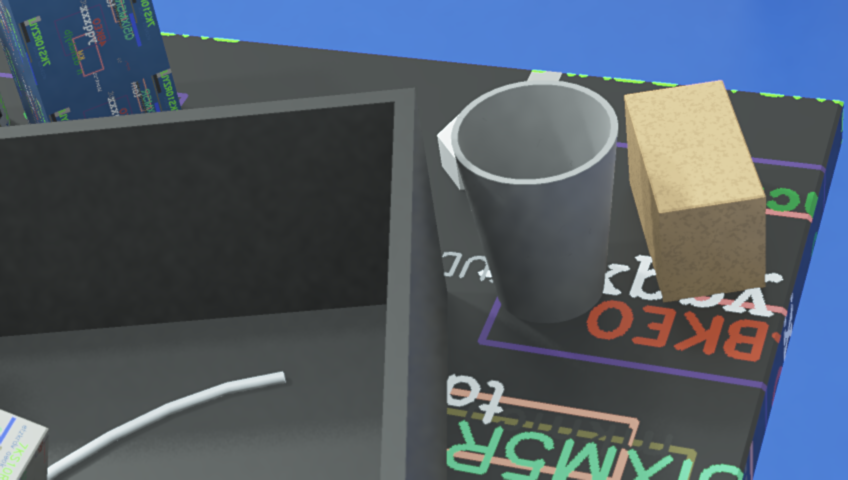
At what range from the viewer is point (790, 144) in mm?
877

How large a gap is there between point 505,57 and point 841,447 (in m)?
0.814

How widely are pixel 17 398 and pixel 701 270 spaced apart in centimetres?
31.8

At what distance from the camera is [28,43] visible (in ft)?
2.745

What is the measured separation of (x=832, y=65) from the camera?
7.509 ft

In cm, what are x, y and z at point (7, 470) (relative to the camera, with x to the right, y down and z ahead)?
(-15.9, 8.8, 66.9)

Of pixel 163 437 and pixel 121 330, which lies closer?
pixel 163 437

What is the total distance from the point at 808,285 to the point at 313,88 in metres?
1.146

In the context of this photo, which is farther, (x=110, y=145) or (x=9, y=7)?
(x=9, y=7)

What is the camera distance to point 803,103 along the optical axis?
2.955 feet

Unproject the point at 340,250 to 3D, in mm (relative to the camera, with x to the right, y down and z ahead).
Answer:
(-38, 5, 800)

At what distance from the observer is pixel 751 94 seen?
91.2cm

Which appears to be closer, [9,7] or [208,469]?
[208,469]

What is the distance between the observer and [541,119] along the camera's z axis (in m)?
0.797

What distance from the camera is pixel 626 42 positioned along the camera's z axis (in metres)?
2.385

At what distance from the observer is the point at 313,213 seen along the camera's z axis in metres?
0.785

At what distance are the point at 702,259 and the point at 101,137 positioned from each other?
272 mm
